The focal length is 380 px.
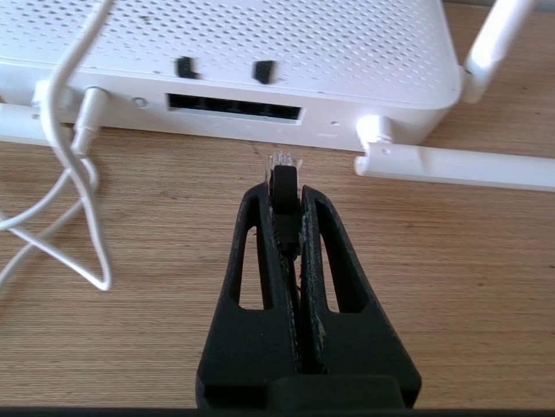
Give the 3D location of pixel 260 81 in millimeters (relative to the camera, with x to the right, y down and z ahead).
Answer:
(-7, -49, 146)

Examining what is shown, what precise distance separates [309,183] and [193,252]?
6.0 cm

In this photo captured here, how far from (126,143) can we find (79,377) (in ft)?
0.318

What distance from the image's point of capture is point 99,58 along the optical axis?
141mm

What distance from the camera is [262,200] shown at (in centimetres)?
11.4

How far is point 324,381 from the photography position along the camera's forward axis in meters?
0.062

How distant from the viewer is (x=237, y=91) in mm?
146

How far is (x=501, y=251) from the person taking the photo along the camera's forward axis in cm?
16.9

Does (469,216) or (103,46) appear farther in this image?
(469,216)

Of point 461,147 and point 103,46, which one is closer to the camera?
point 103,46

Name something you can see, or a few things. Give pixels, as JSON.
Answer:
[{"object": "thick black ethernet cable", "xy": [284, 183]}]

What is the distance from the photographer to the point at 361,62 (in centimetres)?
15.7

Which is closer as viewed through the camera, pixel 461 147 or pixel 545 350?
pixel 545 350

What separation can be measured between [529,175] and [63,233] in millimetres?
189

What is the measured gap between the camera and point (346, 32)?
16.2 centimetres

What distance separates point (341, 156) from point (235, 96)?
0.195 ft

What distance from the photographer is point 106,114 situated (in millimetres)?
158

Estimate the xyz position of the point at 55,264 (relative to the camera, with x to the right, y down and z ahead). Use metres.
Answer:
(-0.085, 0.022, 0.138)
